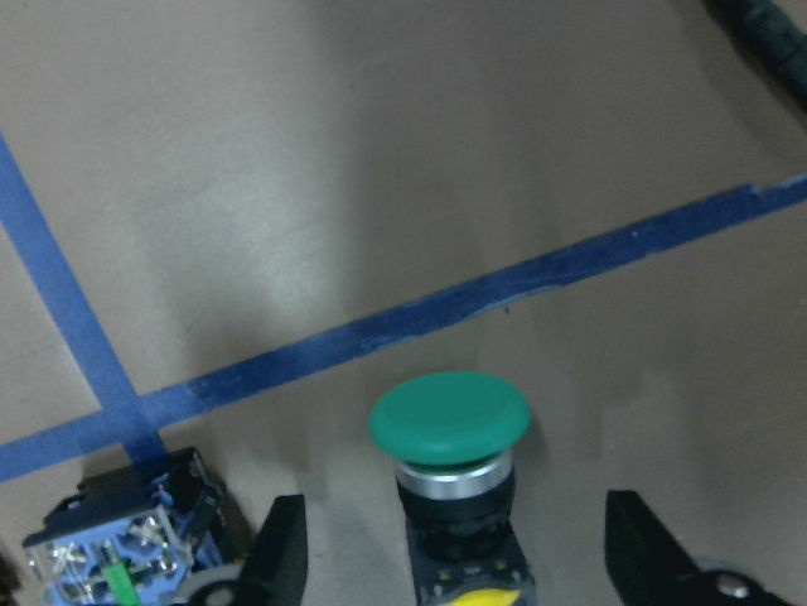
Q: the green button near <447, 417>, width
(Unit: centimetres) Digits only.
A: 4
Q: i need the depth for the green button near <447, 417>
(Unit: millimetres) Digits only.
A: 137
